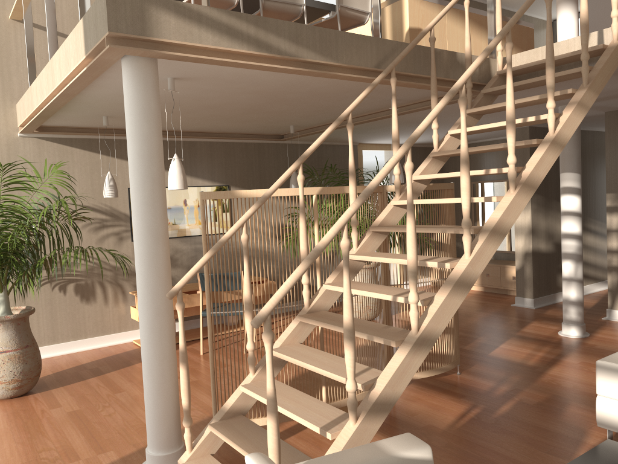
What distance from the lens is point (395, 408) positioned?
393 cm

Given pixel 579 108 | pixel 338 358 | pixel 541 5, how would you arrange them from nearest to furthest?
pixel 338 358, pixel 579 108, pixel 541 5

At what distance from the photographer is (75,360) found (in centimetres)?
560

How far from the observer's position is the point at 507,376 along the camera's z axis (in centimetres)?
451

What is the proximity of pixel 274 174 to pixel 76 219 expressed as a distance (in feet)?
9.34

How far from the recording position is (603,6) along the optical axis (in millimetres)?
7360

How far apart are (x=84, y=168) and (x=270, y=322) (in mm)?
4642

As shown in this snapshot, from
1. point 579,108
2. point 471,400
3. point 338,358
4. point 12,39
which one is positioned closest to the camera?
point 338,358

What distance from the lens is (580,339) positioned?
5496 mm

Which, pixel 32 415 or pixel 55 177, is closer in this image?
pixel 32 415

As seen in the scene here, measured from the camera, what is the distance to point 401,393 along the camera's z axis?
2.56 metres

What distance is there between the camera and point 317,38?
355cm

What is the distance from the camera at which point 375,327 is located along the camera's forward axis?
294cm

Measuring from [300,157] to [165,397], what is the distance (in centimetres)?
164

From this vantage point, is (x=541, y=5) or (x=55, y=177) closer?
(x=55, y=177)

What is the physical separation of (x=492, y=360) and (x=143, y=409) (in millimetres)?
3079

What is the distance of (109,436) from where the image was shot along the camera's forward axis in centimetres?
369

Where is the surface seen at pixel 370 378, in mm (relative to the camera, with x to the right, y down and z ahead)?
(302, 714, 2612)

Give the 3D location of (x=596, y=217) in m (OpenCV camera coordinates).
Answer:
(4.27, -0.21, 7.95)

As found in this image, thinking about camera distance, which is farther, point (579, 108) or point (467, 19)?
point (467, 19)

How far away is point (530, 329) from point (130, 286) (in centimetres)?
461

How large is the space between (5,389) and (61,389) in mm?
444

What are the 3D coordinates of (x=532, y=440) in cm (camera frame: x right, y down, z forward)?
(139, 130, 333)
